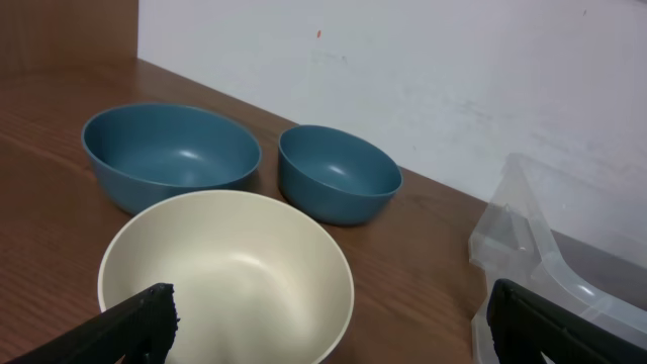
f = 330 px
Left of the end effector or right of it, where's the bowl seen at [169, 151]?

Should be left.

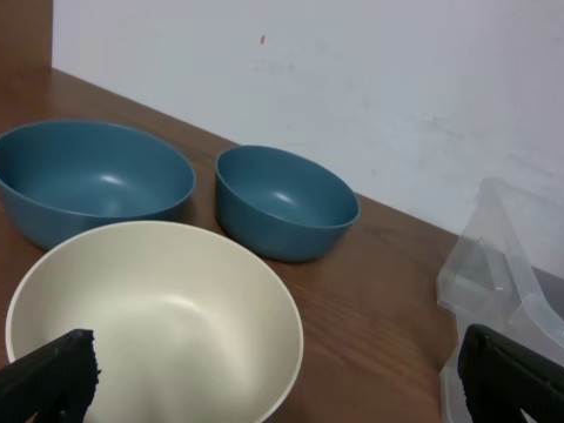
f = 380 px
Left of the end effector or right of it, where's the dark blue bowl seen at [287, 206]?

Should be right.

